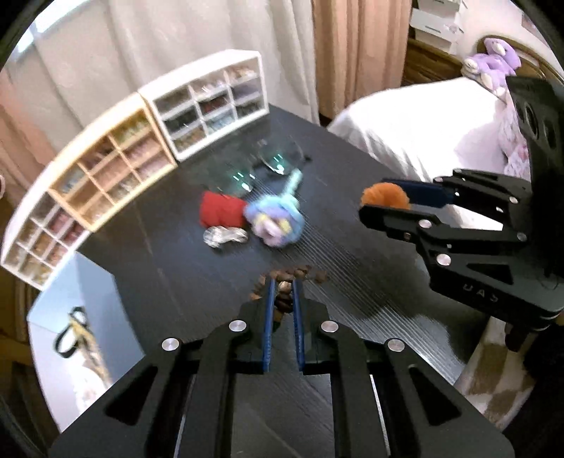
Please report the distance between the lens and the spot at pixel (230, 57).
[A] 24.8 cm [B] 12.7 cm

A

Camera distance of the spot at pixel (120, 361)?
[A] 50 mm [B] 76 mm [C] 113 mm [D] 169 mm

C

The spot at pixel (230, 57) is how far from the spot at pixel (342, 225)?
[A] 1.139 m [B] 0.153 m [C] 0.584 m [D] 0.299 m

D

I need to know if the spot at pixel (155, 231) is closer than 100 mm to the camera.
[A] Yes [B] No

B

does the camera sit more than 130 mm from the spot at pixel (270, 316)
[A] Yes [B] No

B

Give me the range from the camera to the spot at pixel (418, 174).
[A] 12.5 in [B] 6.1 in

A

